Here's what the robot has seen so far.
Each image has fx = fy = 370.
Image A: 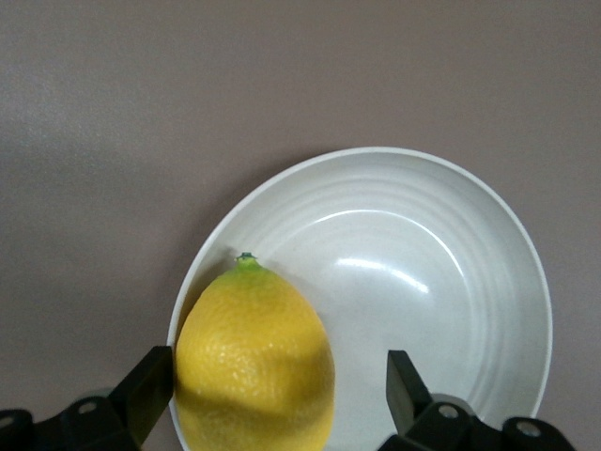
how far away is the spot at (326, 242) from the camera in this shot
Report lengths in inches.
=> Depth: 7.2 inches.
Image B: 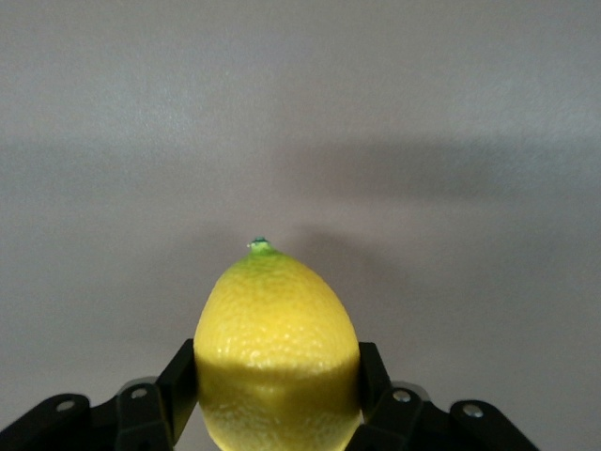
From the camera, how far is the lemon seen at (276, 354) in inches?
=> 4.4 inches.
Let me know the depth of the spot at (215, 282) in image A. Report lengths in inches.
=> It's 5.9 inches away.
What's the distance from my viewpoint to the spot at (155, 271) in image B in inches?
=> It's about 8.2 inches away.
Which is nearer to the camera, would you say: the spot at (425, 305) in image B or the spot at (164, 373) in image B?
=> The spot at (164, 373) in image B is nearer.
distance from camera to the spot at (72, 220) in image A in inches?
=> Close to 6.6 inches.
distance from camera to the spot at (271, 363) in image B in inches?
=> Estimated at 4.4 inches.
